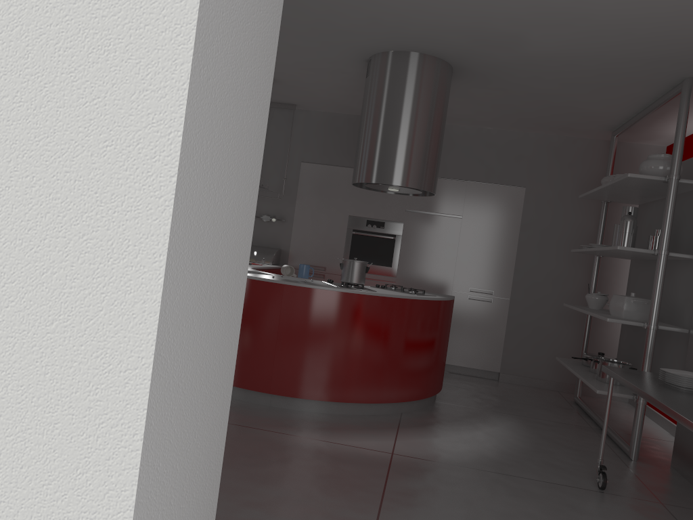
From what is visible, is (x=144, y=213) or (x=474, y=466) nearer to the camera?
(x=144, y=213)

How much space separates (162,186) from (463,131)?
19.5ft

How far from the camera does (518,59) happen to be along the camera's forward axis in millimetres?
4119

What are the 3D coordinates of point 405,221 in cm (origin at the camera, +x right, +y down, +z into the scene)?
(63, -41, 640)

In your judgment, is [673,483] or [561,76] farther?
[561,76]

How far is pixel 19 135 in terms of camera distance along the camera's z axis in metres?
0.69

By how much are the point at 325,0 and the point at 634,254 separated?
9.51 feet

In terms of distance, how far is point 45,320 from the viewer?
690 mm

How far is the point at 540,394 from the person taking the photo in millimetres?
5868

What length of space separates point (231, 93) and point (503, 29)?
3.27 metres

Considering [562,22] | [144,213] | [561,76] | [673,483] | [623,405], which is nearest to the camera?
[144,213]

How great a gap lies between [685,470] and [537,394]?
205 centimetres

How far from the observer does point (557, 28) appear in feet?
11.5

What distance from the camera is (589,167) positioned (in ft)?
20.1

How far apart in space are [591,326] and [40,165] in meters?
5.72

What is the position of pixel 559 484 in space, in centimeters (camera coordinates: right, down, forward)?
(120, 127, 340)

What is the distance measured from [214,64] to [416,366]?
3.96 m

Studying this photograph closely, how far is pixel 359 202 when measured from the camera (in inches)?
255

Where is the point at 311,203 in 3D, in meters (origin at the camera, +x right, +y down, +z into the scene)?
(-0.38, -0.62, 6.55)

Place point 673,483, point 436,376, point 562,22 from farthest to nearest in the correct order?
point 436,376, point 673,483, point 562,22

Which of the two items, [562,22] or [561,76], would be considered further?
[561,76]

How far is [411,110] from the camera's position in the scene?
4251 millimetres

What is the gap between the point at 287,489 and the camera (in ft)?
9.29
